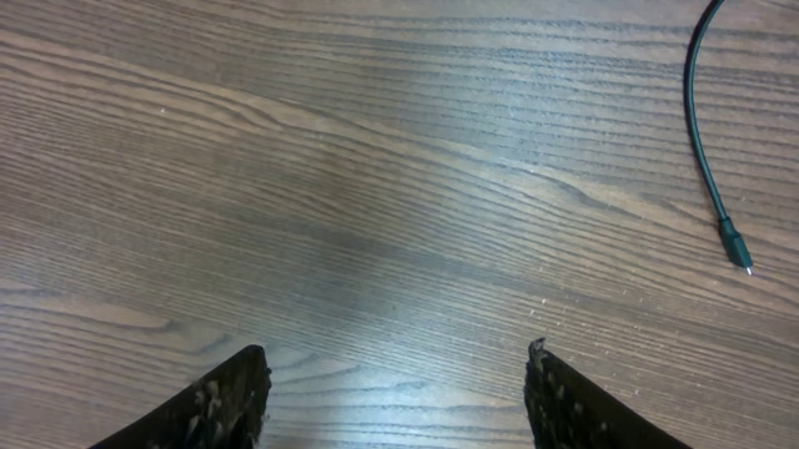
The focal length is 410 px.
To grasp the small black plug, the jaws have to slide right.
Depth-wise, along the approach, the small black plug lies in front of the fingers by 6.1 in.
